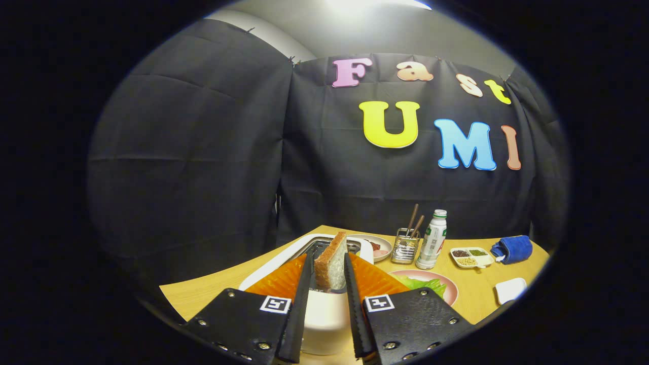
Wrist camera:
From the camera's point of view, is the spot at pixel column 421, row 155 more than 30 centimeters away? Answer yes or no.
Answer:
Yes
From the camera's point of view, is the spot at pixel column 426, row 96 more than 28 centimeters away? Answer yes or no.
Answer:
Yes
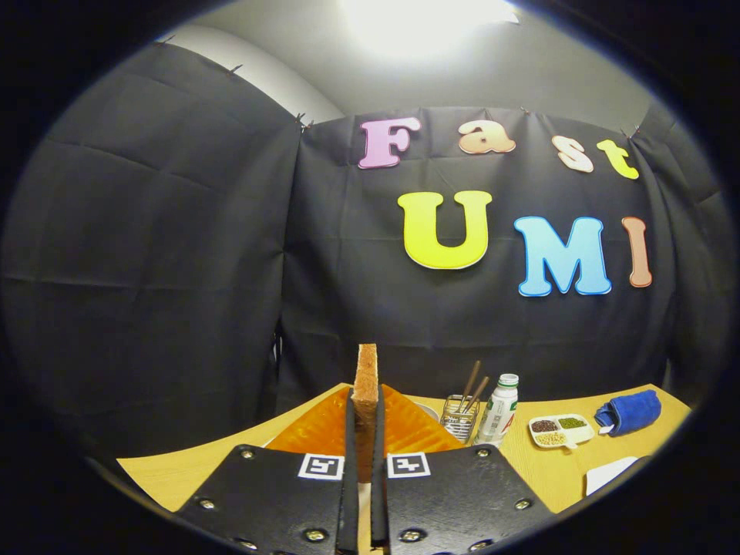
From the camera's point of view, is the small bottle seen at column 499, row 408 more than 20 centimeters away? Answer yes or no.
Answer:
Yes
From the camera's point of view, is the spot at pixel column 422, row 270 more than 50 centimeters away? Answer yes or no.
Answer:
Yes
